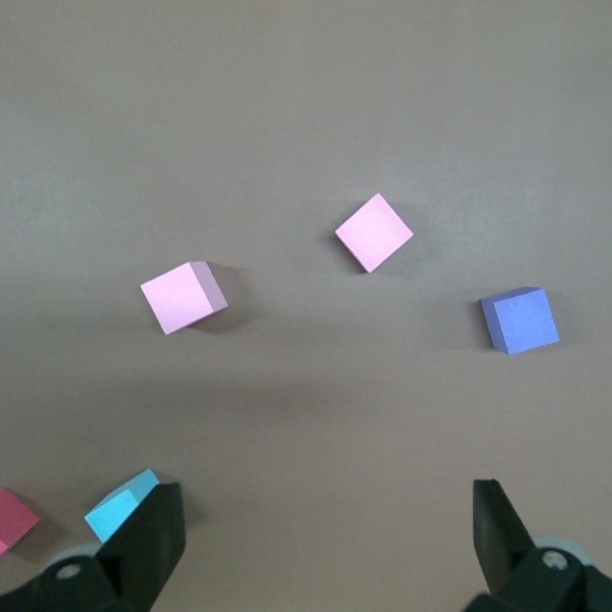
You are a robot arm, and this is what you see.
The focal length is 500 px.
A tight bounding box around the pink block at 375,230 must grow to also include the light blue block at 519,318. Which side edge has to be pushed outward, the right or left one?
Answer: right
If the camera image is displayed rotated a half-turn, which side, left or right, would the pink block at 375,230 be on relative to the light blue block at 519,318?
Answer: right
